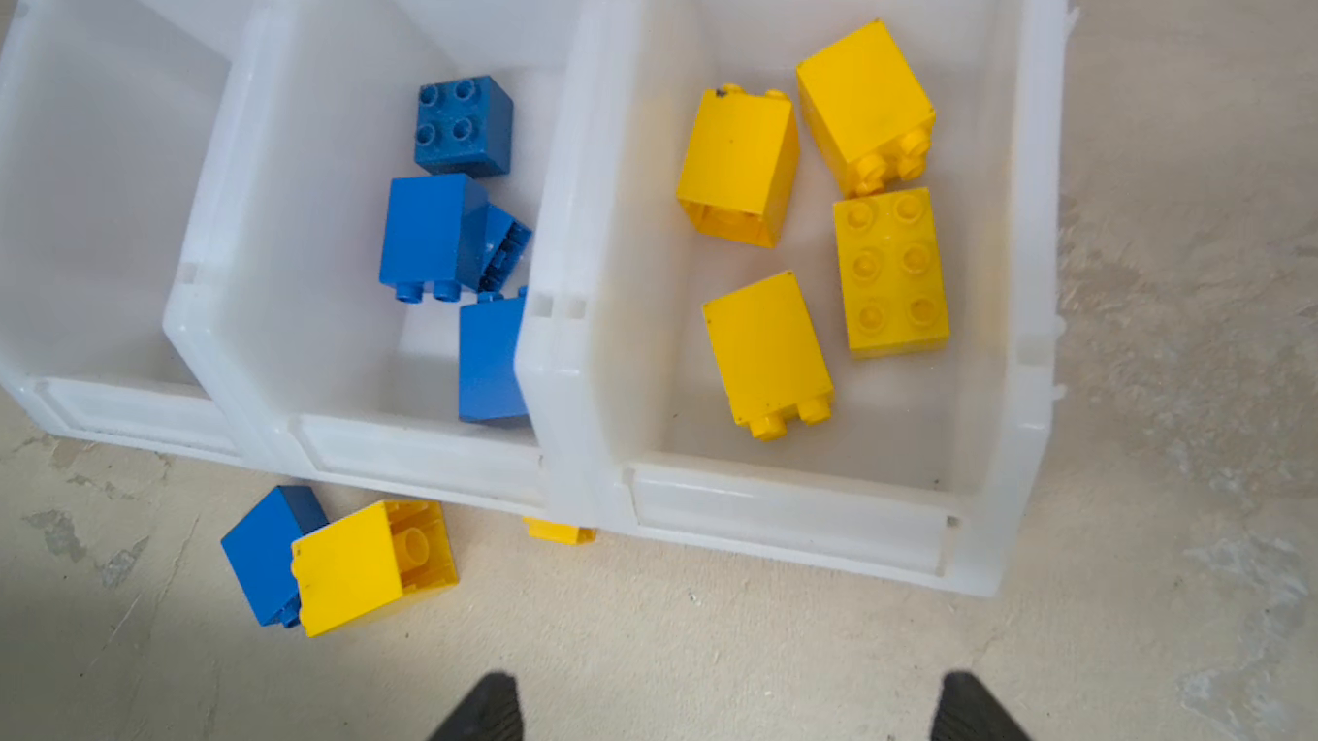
Q1. How do I get the dark blue lego at (x=463, y=114) to the location of the small yellow lego at (x=760, y=328)? Answer in camera directions: left/right, up/down, forward/back. [centimeters]
A1. Right 11.5 centimetres, down 8.1 centimetres and back 5.5 centimetres.

Q2. Imagine someone sliding the yellow brick at (x=870, y=114) over to the dark blue lego at (x=463, y=114). Right or left, in the image?
A2. Left.

Q3. Tell me whether the yellow brick at (x=870, y=114) needs to go down or up in the image to reach the small yellow lego at (x=760, y=328).
A3. Down.

Q4. With an aperture of 7 centimetres, is the gripper too narrow for the small yellow lego at (x=760, y=328)? (yes/no)
A4. No.

